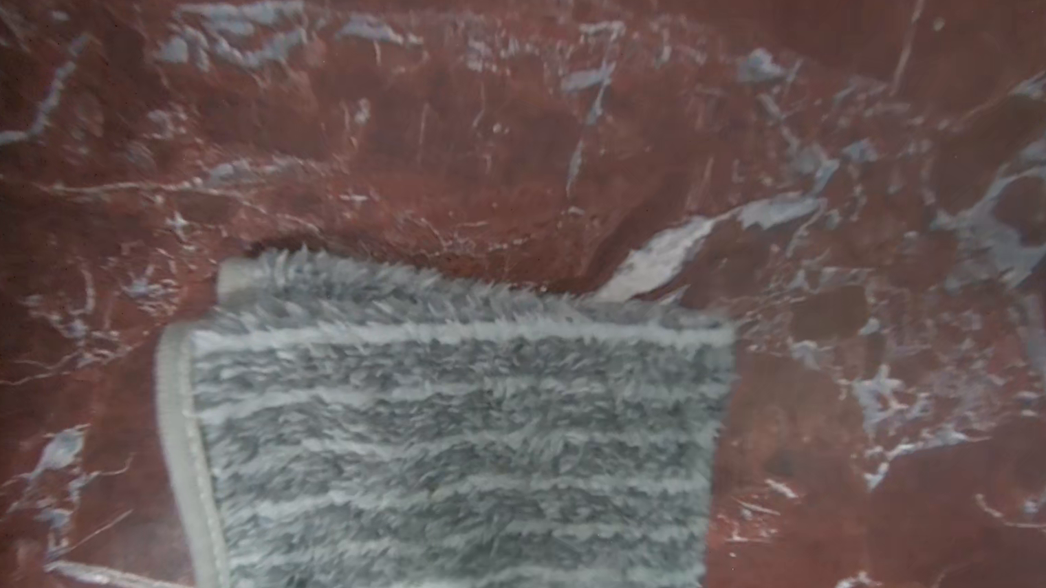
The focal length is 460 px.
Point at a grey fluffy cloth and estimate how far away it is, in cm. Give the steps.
Pixel: (439, 445)
Endpoints: (173, 486), (703, 564)
Size in the image = sqrt((703 - 173)^2 + (564 - 486)^2) = 536 px
Physical size ≈ 14.5 cm
Depth = focal length * physical size / size in the image = 460 * 14.5 / 536 = 12.4 cm
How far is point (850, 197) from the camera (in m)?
0.119
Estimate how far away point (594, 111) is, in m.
0.113
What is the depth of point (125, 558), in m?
0.128
